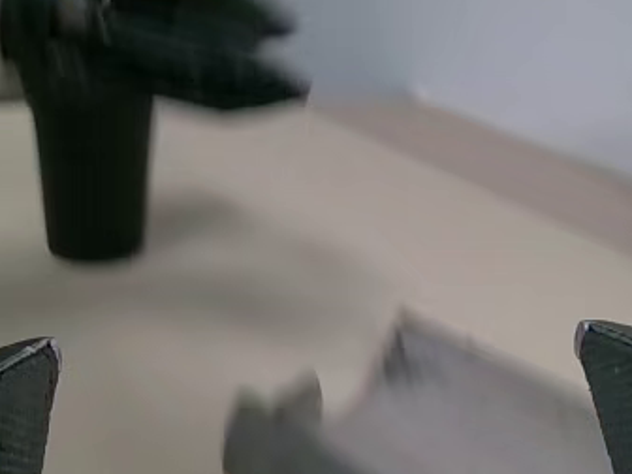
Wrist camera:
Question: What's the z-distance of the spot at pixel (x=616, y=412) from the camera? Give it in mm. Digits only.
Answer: 96

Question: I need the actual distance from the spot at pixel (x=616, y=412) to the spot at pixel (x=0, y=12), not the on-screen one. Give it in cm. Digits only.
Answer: 23.4

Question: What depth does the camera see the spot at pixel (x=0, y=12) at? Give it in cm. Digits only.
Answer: 25.1

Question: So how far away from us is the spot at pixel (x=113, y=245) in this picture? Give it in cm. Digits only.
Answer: 43.1

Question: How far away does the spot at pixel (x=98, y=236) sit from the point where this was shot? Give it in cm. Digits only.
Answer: 42.3

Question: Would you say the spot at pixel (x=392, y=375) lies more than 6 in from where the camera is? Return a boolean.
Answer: True

